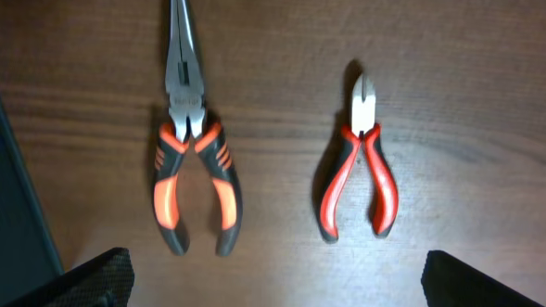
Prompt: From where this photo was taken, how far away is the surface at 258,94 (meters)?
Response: About 0.164 m.

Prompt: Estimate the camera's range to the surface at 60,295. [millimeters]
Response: About 66 mm.

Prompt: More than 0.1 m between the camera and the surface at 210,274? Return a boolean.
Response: True

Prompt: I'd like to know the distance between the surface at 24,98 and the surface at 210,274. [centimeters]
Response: About 16.4 cm.

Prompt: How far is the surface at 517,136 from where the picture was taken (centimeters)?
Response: About 17.9 cm.

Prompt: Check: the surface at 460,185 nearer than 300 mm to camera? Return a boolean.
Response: True

